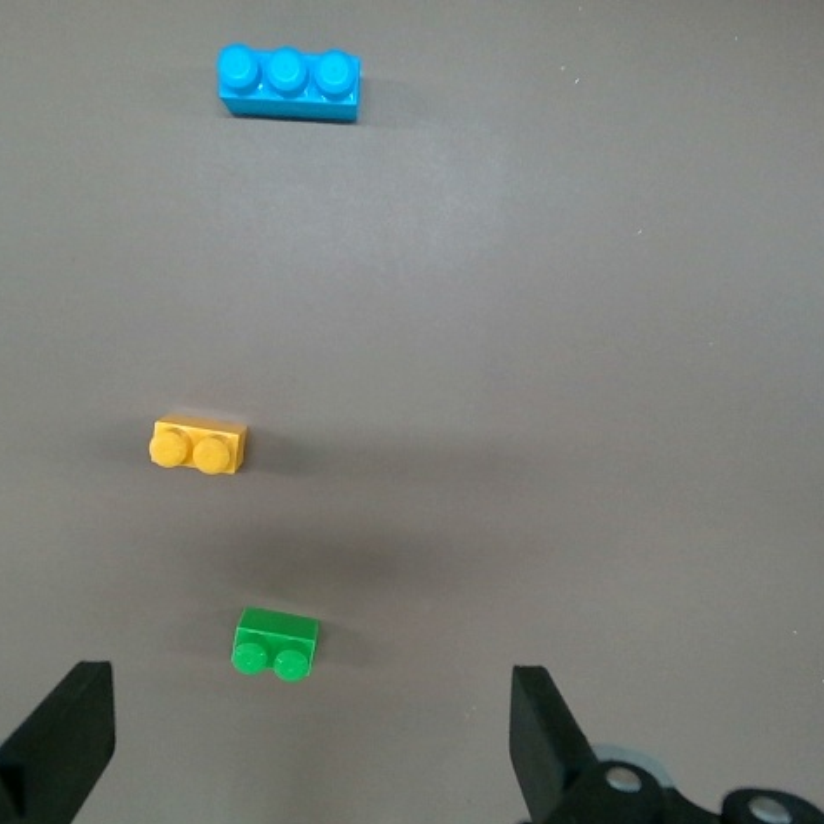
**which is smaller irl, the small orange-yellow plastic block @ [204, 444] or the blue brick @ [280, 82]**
small orange-yellow plastic block

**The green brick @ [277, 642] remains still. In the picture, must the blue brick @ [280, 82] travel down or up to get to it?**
down

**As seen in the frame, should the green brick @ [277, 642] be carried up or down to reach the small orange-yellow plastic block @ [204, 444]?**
up

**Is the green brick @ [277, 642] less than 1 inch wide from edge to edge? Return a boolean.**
false

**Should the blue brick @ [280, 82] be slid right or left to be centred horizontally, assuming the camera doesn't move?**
right

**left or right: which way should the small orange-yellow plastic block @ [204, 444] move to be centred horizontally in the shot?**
right

